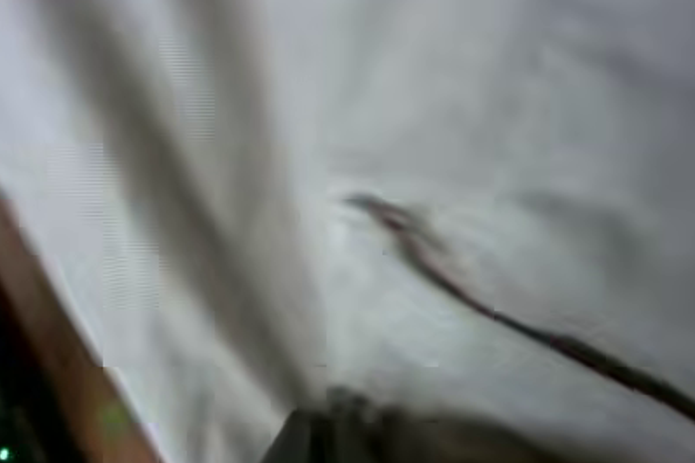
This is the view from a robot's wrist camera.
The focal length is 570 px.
What's the range from the camera to the cloth at (589, 84) in inches? Roughly is fine. Tell me briefly.
4in.
Say whether the cloth at (589, 84) is left of the gripper. Yes or no?
no
In the gripper's camera frame: up or down to point at the cloth at (589, 84)? Tell me briefly.
Camera frame says up.
